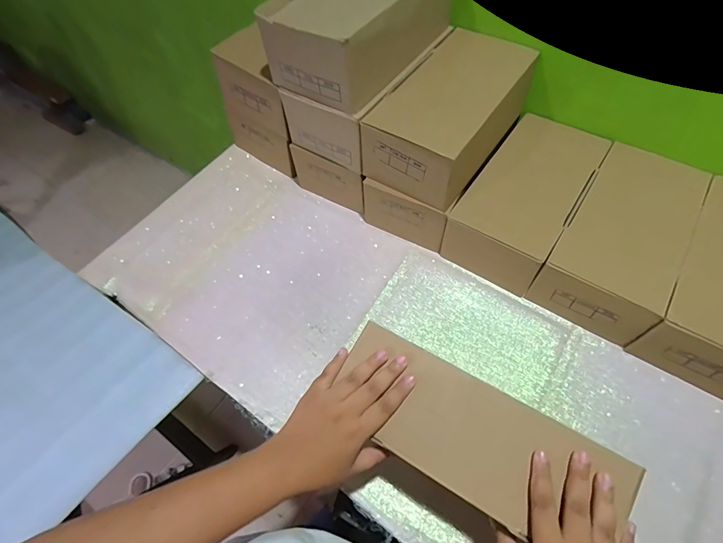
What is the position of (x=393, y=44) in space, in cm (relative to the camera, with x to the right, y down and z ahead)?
(4.2, -29.7, 51.4)

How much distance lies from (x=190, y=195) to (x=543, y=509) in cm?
68.6

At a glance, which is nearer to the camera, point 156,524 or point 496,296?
point 156,524

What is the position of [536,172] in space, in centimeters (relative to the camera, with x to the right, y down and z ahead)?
(26.2, -14.8, 58.6)

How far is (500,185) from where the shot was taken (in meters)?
0.58

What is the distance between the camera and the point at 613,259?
50.4cm

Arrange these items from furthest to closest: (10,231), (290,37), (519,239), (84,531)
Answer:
(10,231), (519,239), (290,37), (84,531)

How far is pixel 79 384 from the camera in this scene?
53.5 cm

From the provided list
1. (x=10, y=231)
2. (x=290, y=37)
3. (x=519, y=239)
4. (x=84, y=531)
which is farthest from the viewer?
(x=10, y=231)

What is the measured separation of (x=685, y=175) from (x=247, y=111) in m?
0.69

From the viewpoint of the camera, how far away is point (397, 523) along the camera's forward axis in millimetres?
446

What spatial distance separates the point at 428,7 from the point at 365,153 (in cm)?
21.7

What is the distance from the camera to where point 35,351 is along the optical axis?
22.95 inches

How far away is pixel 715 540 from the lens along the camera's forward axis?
0.42 meters

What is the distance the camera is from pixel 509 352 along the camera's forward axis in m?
0.54

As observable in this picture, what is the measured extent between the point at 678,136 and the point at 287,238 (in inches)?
24.03

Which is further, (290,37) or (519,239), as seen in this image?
(519,239)

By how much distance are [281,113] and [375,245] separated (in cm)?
25.4

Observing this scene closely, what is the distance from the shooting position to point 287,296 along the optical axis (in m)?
0.62

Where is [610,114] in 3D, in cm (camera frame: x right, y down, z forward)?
(37.7, -23.7, 59.3)

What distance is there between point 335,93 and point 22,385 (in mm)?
597

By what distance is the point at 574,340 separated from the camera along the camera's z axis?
0.55m

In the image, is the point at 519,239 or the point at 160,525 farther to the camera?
the point at 519,239
